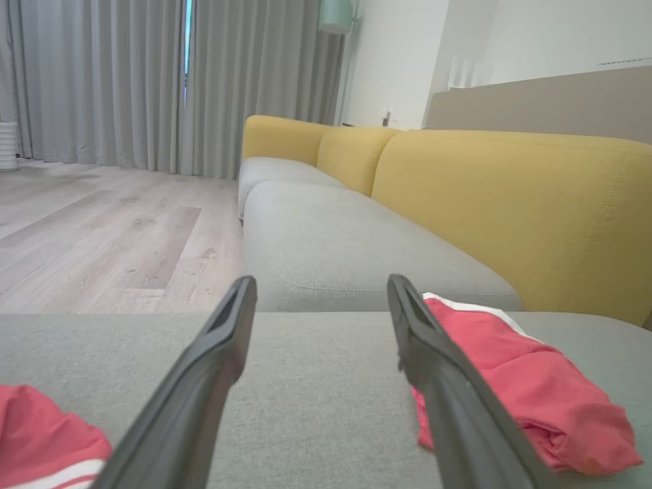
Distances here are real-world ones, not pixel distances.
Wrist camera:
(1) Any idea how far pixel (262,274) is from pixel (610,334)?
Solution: About 59.5 cm
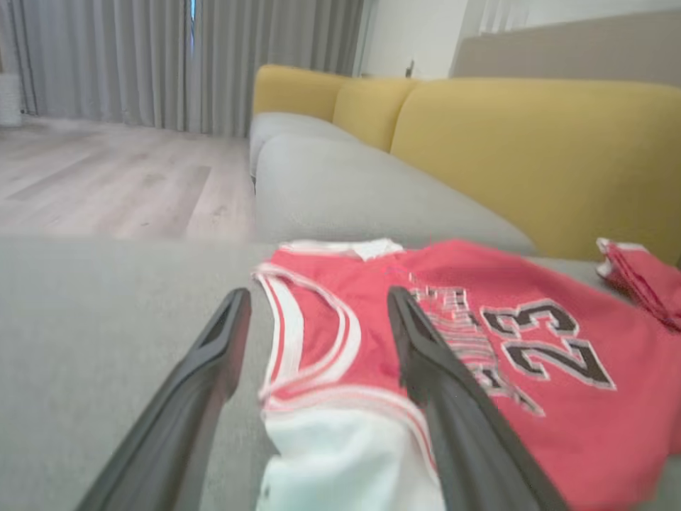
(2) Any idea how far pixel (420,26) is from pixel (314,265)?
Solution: About 231.6 cm
